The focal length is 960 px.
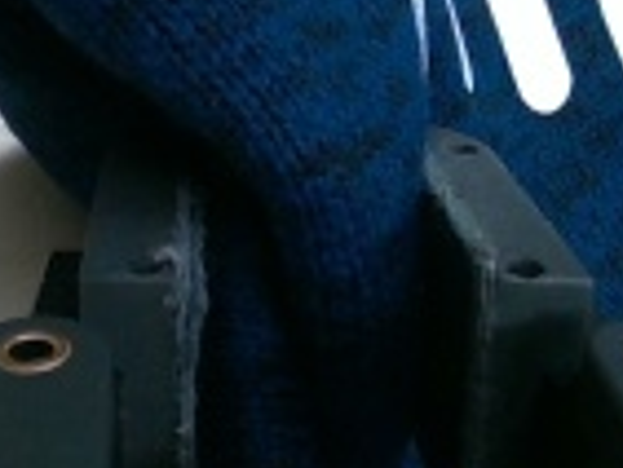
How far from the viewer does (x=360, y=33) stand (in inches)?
3.53

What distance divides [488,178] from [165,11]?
0.113 ft

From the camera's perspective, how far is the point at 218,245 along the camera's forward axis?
0.300 ft

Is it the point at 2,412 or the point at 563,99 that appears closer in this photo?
the point at 2,412

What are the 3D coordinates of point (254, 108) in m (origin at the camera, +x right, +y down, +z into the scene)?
(-0.005, -0.011, 0.083)

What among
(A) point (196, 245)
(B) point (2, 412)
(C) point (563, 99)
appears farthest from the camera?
(C) point (563, 99)

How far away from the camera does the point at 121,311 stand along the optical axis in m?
0.075

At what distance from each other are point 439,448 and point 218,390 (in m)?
0.020

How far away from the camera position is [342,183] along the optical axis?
0.286ft

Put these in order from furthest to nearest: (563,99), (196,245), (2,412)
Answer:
(563,99)
(196,245)
(2,412)

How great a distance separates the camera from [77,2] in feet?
0.256

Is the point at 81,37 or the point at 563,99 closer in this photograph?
the point at 81,37

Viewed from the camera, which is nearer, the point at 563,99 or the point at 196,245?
the point at 196,245

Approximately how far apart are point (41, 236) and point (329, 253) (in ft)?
0.270

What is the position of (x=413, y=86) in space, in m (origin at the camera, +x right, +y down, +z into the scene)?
(0.010, -0.015, 0.094)

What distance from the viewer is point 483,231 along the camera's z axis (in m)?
0.081

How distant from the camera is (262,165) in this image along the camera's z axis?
0.084 m

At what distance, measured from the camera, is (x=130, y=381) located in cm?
7.6

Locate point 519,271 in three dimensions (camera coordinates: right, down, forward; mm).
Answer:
(16, 3, 77)

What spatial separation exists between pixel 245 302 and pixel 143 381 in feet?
0.055

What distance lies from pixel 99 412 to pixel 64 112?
48 millimetres

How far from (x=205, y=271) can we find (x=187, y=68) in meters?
0.020

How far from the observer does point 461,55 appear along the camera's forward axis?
0.399ft
